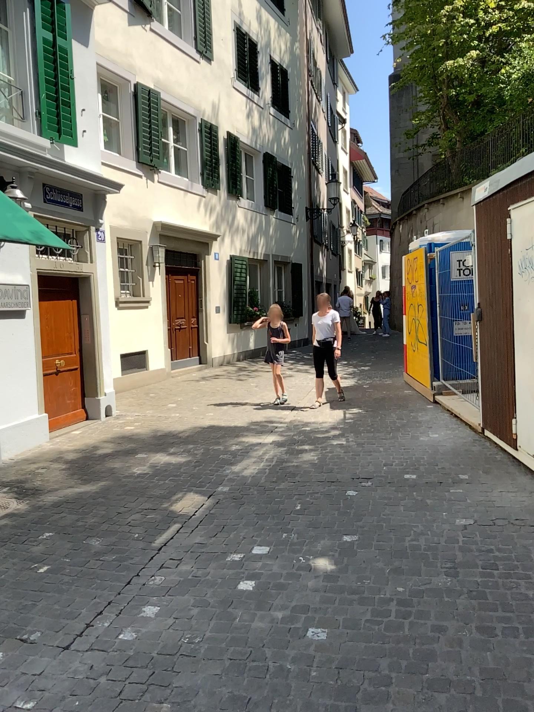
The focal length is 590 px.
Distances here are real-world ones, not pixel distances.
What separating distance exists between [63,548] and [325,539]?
168 centimetres

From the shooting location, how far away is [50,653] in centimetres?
271

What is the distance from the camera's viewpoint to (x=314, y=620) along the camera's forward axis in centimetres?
285

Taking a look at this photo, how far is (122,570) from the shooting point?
3496 millimetres

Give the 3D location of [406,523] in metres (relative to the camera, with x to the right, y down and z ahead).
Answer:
(0.92, 1.12, 3.94)

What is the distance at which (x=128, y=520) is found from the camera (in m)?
4.27

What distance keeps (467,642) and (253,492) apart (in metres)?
2.40

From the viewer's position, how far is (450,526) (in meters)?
3.87

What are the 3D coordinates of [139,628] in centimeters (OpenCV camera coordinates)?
(-62, 133, 287)

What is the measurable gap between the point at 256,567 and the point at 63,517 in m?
1.68

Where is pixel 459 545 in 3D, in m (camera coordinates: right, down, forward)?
(1.15, 1.15, 3.57)

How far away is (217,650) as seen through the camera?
265 cm

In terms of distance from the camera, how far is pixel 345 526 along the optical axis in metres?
3.97

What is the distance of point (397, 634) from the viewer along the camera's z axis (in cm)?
269

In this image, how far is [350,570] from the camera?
3332 millimetres
